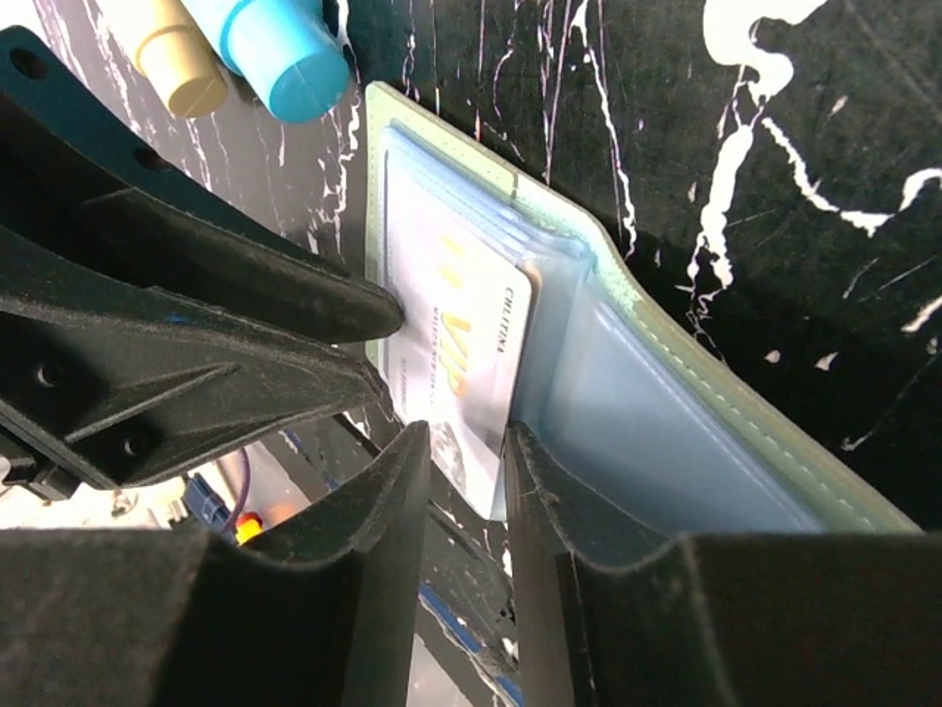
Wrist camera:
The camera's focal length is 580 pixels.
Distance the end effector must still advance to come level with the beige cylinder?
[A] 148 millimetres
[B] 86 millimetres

A

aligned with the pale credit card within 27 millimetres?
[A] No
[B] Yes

B

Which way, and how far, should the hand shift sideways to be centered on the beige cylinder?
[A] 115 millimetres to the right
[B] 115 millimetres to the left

B

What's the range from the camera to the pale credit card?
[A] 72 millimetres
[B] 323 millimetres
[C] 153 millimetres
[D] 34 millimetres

C

